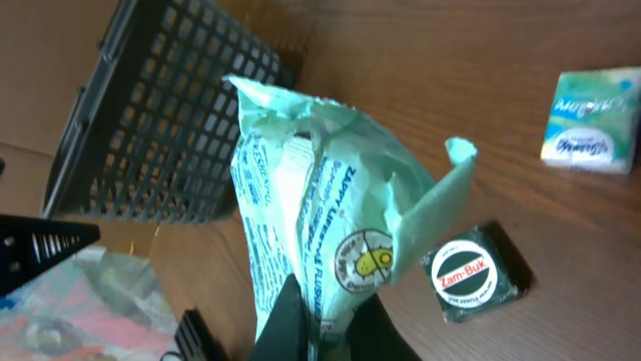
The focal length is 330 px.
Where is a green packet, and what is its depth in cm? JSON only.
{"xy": [475, 286], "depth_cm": 26.8}
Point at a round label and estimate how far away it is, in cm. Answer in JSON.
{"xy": [464, 267], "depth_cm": 27.9}
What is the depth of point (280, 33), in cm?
69.9
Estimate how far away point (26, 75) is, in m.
0.655
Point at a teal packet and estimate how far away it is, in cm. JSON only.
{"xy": [348, 211], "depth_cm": 6.5}
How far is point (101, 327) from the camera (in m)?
0.897
